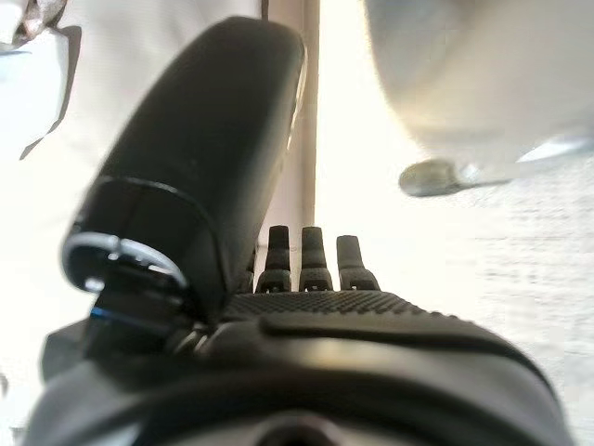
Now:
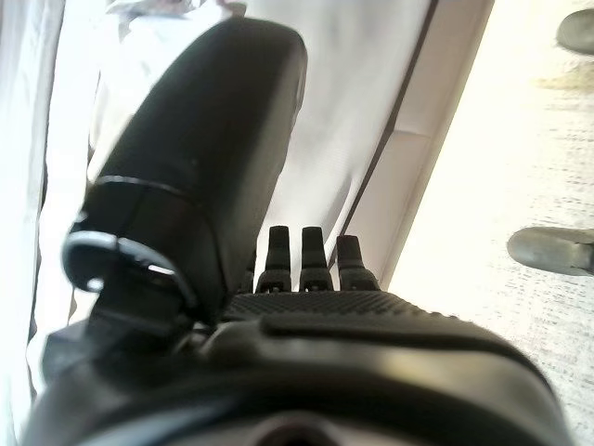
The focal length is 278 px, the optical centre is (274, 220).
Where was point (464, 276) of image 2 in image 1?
[379, 218]
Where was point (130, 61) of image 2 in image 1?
out of view
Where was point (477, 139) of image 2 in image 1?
[353, 99]
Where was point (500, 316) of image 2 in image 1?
[417, 241]
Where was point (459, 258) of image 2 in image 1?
[371, 204]
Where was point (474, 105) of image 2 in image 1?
[342, 70]
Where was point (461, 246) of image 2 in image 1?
[369, 194]
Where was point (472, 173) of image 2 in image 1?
[358, 129]
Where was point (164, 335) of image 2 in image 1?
on the gripper
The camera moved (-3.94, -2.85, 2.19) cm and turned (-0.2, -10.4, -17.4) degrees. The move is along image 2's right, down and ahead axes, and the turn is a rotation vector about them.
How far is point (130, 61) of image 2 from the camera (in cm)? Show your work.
Match in image 1: out of view, so can't triangulate
Estimated depth: about 38.9 cm
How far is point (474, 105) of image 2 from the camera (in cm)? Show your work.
Match in image 1: (342, 70)
Lens distortion: small
With the camera's turn undone = (342, 70) rotated by (0.2, 10.4, 17.4) degrees = (445, 94)
Disparity in x = 445 - 474 = -29 px
Pixels from centre = 445 - 274 = 171 px
Depth = (focal length * move right - pixels from centre * move ahead) / disparity = (278 * (-3.94) - 171 * 2.19) / (-29) = (-1095.32 - 374.49) / (-29) = -1469.81 / (-29) = 50.7 cm
